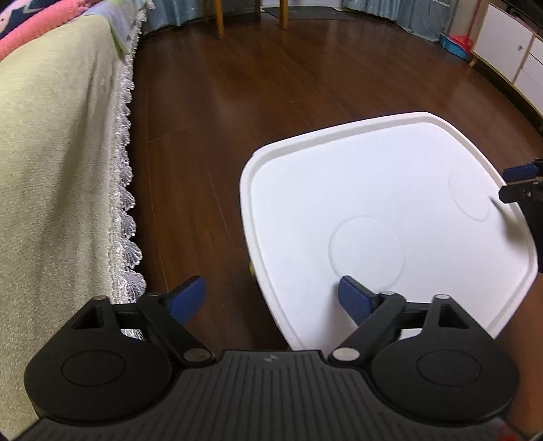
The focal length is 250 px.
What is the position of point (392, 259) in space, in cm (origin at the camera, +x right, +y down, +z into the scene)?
(9.3, 3.1, 18.0)

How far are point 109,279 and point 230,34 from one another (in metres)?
1.291

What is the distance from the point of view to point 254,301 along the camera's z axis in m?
0.434

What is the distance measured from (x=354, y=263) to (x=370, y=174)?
0.285 feet

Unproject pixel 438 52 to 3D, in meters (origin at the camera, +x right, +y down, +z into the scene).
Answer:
(1.106, -1.115, 1.145)

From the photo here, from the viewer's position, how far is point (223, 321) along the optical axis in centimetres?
41.5

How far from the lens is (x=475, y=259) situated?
0.176m

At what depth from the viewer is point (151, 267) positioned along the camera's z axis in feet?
1.512

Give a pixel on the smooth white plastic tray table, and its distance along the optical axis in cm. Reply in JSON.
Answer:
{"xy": [390, 189], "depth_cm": 21.0}

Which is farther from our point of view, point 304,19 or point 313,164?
point 304,19

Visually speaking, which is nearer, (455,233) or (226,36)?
(455,233)

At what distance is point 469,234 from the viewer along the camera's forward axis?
18.9 centimetres

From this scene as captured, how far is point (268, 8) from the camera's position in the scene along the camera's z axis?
4.238 ft

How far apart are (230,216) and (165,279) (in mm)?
183

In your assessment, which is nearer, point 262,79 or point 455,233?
point 455,233

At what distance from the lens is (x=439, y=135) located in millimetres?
254

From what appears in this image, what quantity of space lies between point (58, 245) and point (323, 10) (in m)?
2.026

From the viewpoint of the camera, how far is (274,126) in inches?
25.99
